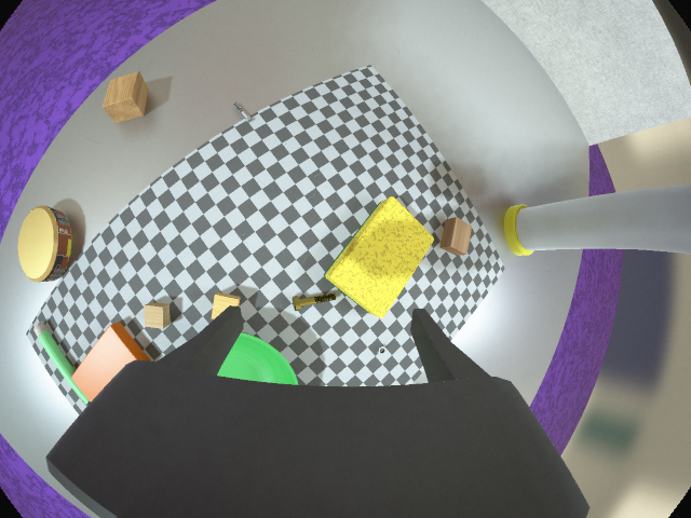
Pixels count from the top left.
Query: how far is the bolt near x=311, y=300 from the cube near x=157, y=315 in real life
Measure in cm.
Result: 15.6 centimetres
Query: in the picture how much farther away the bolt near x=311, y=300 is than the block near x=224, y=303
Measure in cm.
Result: 3.9 centimetres
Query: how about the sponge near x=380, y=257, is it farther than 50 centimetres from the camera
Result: no
